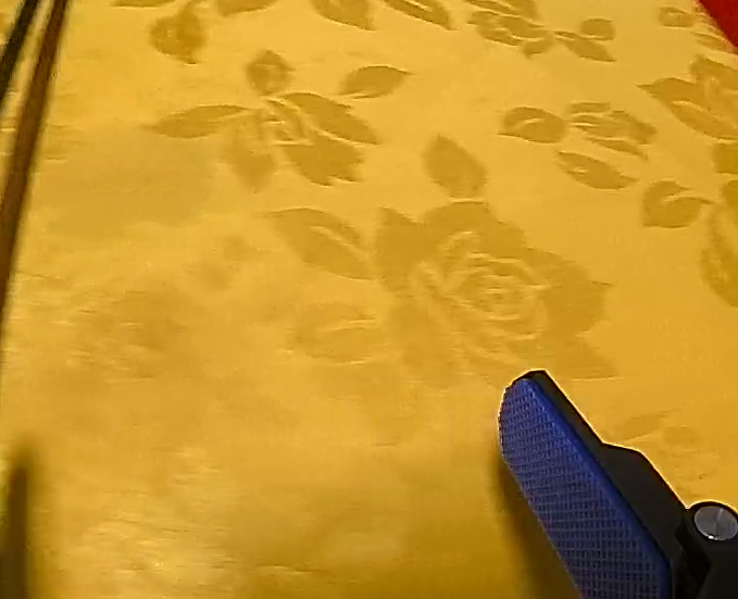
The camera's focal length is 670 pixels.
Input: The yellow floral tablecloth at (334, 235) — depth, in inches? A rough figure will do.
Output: Around 7 inches.
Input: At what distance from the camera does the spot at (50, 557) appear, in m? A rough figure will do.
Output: Around 0.12 metres.
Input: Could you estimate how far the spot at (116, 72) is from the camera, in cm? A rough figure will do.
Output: Around 19 centimetres.
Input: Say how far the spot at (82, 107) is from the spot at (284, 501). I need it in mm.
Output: Around 133 millimetres.
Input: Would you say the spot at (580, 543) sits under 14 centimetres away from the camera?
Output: Yes.
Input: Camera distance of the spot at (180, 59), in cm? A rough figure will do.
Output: Around 20 centimetres.
